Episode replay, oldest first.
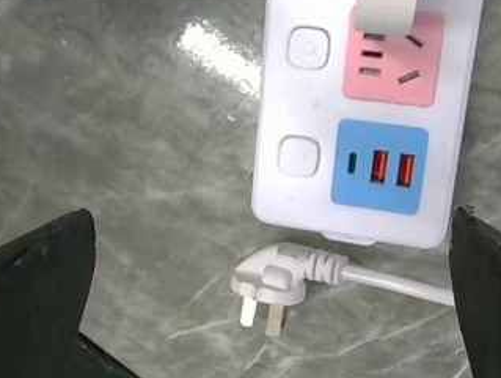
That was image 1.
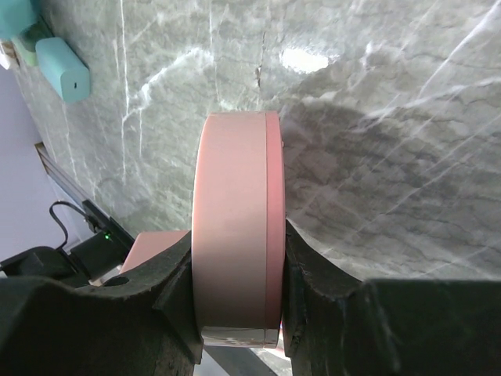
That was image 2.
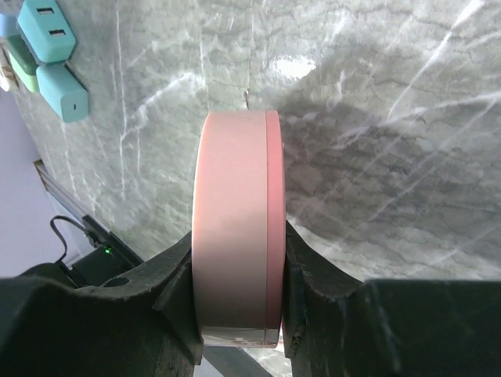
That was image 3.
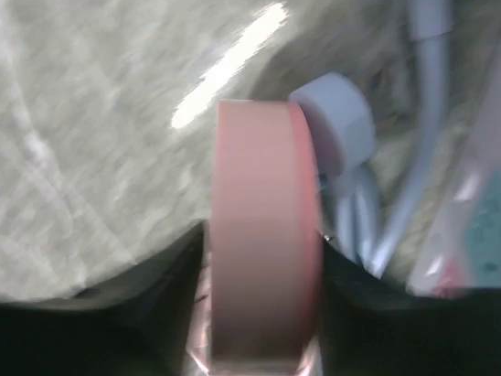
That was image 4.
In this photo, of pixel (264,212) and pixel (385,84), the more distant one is pixel (385,84).
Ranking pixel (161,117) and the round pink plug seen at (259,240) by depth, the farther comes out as pixel (161,117).
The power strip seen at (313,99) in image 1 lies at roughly 233 millimetres from the camera.
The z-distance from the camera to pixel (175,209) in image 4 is 226 millimetres.
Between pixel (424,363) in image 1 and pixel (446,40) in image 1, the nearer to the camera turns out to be pixel (446,40) in image 1.
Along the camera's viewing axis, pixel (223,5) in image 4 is 146 millimetres out.
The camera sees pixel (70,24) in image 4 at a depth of 175 millimetres.
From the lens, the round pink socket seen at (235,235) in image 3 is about 90 millimetres away.
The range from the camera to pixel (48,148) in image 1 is 311 millimetres.
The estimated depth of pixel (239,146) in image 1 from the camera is 281 millimetres.
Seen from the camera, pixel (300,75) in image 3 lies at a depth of 146 millimetres.
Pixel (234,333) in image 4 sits 104 millimetres from the camera.
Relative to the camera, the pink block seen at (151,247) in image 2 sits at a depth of 157 millimetres.
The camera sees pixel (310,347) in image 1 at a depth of 300 millimetres.
